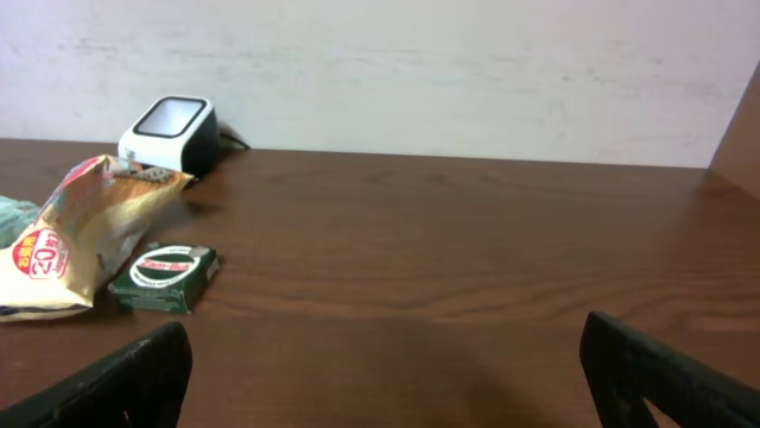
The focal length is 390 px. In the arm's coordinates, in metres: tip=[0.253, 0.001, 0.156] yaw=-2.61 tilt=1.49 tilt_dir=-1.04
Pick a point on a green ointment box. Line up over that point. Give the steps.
Green ointment box: pixel (162, 283)
Spot straight below the gripper: below the image
Offset right in the image ≈ -0.172 m
Offset up in the image ≈ 0.179 m
Image right, in the arm's axes = (cos(yaw), sin(yaw)) = (cos(-2.61), sin(-2.61)) = (-0.862, -0.507)
Image up, in the arm's axes = (-sin(yaw), cos(yaw)) = (0.507, -0.862)
Move = offset right × image right + offset up × image up = -0.172 × (-0.862, -0.507) + 0.179 × (0.507, -0.862) = (0.239, -0.067) m
Target = tip + move = (0.253, 0.001) + (0.239, -0.067) = (0.492, -0.066) m
Length of the move = √(0.239² + (-0.067)²) = 0.248 m
Lined up before moving (within 0.02 m)? 0.248 ≥ 0.02, so no
